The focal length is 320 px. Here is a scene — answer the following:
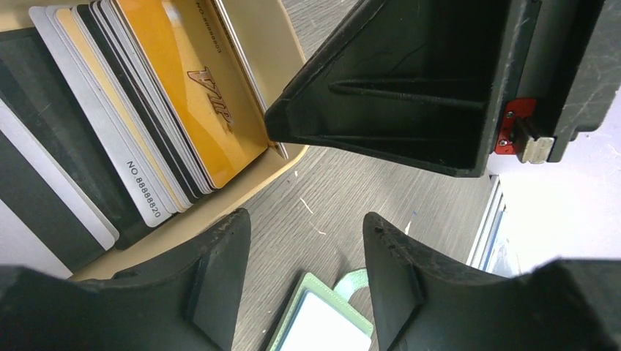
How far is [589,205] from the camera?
0.523 m

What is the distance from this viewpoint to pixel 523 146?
0.292ft

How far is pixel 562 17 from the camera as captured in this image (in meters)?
0.074

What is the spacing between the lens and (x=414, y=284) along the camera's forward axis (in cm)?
7.4

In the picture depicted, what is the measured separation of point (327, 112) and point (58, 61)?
95mm

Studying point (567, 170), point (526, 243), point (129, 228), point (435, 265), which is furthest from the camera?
point (526, 243)

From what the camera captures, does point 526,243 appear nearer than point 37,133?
No

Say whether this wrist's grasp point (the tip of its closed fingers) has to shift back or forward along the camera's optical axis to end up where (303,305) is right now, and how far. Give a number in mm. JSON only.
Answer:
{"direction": "forward", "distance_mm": 58}

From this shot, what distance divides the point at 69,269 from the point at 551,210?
2.282 feet

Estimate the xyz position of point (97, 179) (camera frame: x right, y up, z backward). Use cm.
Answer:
(-8.3, -0.1, -12.2)

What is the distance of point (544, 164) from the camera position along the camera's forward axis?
52.2 centimetres

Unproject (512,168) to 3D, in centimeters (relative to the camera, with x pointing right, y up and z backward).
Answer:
(36.2, 1.6, -56.2)

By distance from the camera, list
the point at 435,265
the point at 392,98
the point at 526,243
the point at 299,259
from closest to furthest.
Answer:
the point at 435,265, the point at 392,98, the point at 299,259, the point at 526,243

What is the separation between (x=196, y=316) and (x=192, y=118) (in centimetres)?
8.7

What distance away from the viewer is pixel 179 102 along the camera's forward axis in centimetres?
13.3

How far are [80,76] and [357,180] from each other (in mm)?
203

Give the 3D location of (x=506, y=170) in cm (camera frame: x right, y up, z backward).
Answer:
(35.7, 1.2, -57.1)

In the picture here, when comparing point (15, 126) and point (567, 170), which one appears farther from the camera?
point (567, 170)

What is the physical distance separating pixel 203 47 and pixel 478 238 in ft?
1.630

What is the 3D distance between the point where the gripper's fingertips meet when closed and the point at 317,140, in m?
0.042

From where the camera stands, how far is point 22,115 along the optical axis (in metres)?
0.107

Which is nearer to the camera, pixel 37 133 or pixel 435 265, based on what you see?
pixel 435 265

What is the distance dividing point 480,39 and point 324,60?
4.6cm

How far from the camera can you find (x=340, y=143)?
0.119 metres

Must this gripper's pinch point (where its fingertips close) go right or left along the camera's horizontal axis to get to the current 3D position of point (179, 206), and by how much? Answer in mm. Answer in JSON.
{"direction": "left", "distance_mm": 54}

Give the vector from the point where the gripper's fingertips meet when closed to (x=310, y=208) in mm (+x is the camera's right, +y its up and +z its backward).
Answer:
(3, -5, -79)

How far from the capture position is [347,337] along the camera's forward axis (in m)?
0.240
